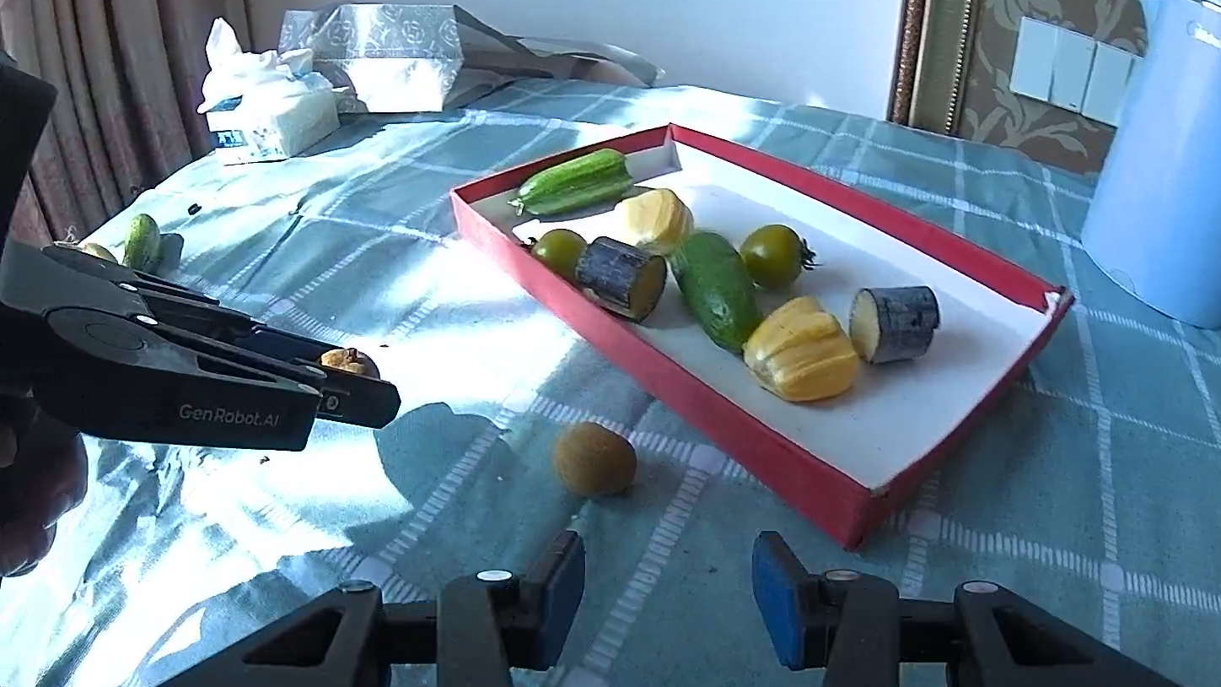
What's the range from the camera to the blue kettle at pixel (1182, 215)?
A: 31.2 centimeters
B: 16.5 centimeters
A
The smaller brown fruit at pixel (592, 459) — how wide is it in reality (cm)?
3.1 centimeters
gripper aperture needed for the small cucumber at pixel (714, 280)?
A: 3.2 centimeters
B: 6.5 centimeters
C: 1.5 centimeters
A
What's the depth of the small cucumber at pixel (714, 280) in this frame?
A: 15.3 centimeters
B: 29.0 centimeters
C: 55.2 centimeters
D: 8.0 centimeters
B
